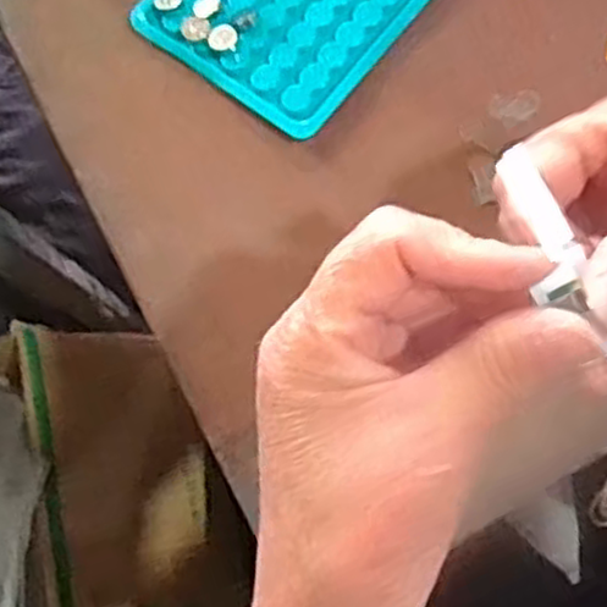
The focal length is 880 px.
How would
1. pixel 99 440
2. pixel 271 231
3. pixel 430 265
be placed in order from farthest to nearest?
pixel 99 440 → pixel 271 231 → pixel 430 265

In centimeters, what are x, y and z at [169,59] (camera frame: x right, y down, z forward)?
(-5.3, -9.8, 35.5)

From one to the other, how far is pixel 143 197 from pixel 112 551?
317 millimetres

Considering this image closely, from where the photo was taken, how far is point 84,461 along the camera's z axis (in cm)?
58.4

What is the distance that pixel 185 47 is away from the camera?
355 mm

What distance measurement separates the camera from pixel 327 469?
21.5cm

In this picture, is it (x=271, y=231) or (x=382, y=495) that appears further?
(x=271, y=231)

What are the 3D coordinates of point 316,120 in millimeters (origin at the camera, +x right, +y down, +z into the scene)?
(5, -71, 339)

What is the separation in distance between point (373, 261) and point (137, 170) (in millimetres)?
162

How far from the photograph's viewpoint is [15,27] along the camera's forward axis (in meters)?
0.375

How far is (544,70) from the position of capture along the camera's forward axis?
0.333 m

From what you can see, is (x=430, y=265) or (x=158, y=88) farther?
(x=158, y=88)

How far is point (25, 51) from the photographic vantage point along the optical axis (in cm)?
37.3

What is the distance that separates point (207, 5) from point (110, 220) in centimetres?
9.7

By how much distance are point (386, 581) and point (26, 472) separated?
1.179ft

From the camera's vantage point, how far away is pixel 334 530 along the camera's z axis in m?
0.213

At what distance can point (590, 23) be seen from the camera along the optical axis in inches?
13.24

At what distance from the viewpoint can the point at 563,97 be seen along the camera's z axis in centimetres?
32.8

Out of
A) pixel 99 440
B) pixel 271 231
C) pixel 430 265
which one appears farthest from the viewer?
pixel 99 440

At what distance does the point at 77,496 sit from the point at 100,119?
0.301 metres

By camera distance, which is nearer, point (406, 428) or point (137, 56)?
point (406, 428)

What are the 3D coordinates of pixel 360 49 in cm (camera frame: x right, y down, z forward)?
(2.3, -10.0, 34.4)

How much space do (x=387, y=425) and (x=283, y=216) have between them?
0.134 m
